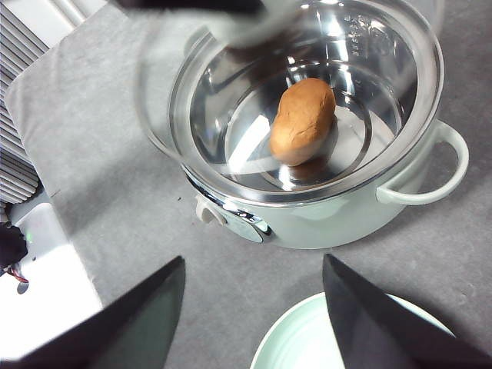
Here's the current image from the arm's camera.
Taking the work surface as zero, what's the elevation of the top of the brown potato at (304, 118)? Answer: about 10.5cm
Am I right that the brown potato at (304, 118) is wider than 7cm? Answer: no
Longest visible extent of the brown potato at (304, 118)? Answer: about 8.8cm
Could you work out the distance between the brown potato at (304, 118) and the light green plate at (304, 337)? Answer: about 20.7cm
